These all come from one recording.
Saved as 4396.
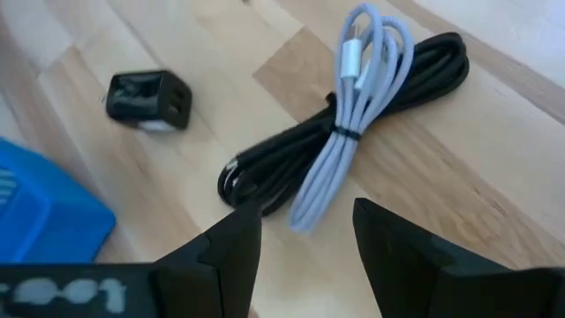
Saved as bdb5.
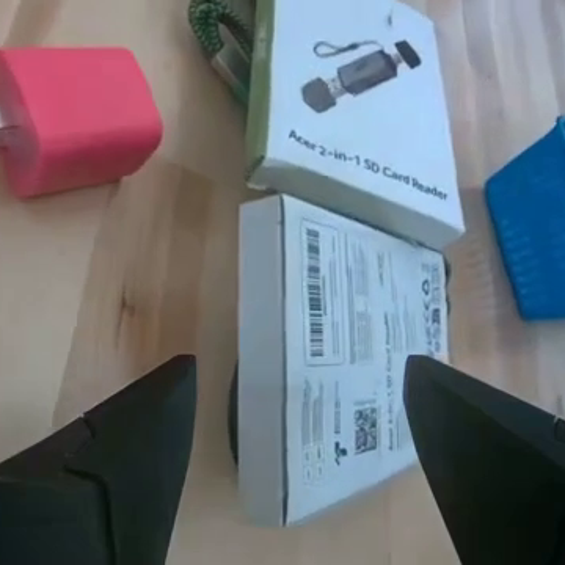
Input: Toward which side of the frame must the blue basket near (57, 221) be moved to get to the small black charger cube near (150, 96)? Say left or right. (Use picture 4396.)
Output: right
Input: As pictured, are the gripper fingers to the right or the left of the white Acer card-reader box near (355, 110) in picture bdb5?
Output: left
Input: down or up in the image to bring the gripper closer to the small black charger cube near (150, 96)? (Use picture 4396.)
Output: up
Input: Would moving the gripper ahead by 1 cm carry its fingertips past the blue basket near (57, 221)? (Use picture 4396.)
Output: no
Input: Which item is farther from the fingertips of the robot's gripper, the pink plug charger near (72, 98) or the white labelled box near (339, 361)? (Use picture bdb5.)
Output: pink plug charger
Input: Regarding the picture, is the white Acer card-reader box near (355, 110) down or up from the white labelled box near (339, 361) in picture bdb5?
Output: up
